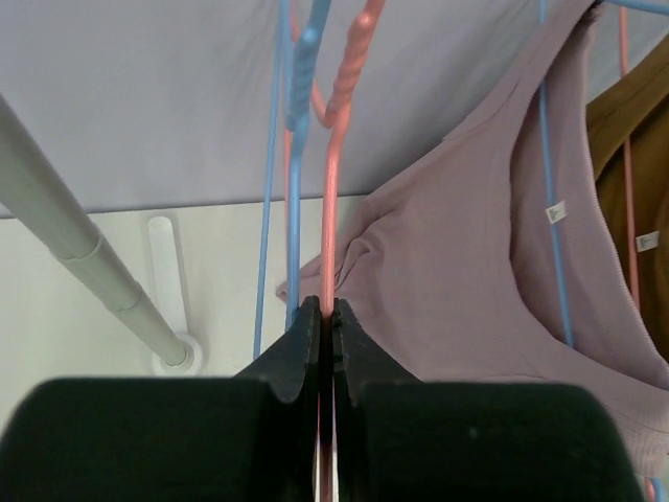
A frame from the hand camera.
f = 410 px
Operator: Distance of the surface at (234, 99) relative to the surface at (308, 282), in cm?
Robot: Best guess: 24.4 centimetres.
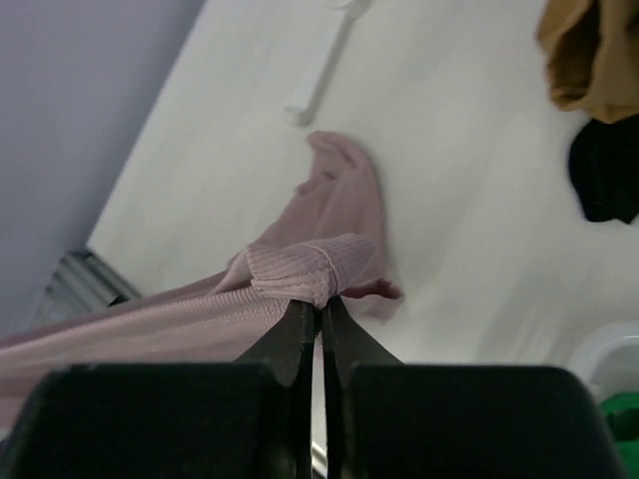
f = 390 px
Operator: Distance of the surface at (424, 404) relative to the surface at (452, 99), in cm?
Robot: Best guess: 45.0 centimetres.
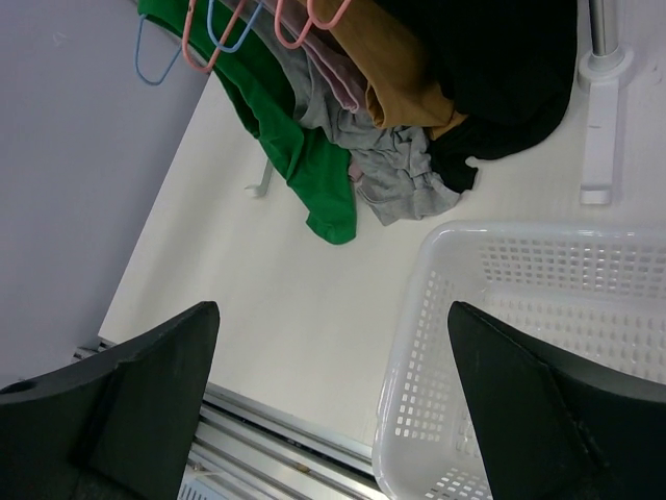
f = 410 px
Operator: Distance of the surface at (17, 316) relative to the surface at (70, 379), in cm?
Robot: Best guess: 87.1 centimetres.
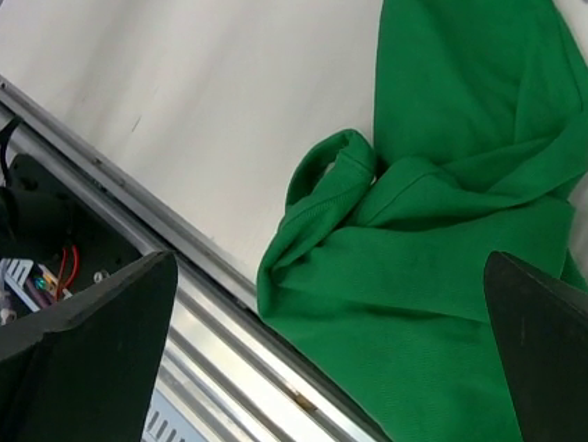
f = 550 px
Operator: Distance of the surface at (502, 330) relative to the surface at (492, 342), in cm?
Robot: Best guess: 16.3 centimetres.
